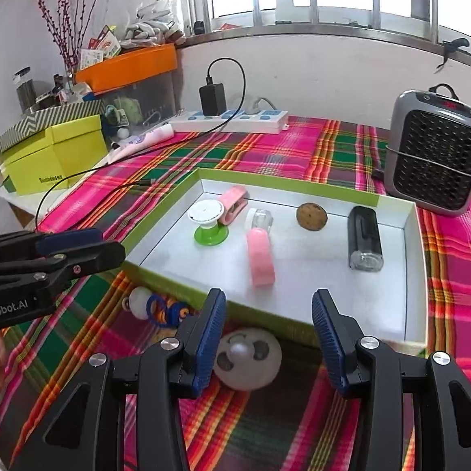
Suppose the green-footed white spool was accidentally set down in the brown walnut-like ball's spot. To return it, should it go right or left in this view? Left
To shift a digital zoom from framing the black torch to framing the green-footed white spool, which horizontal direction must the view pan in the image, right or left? Left
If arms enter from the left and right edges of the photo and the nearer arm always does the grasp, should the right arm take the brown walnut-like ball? Yes
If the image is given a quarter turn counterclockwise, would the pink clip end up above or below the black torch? Below
